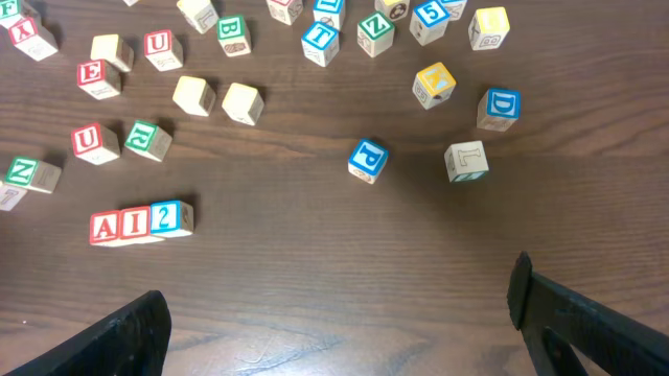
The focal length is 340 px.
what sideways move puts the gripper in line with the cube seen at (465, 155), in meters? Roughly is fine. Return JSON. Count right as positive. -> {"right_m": 0.13}
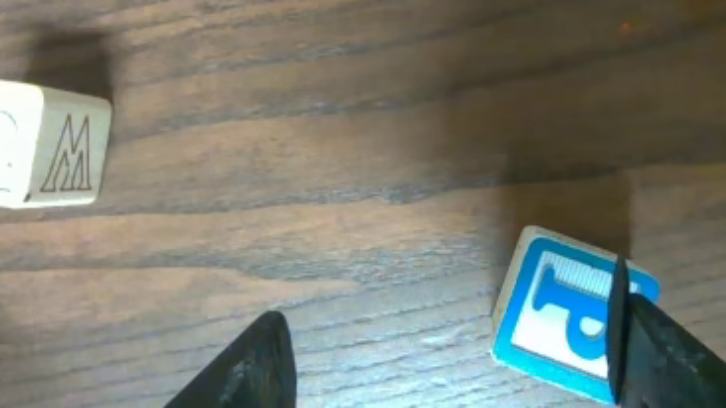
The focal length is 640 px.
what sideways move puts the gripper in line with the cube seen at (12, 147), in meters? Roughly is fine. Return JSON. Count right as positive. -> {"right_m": -0.10}
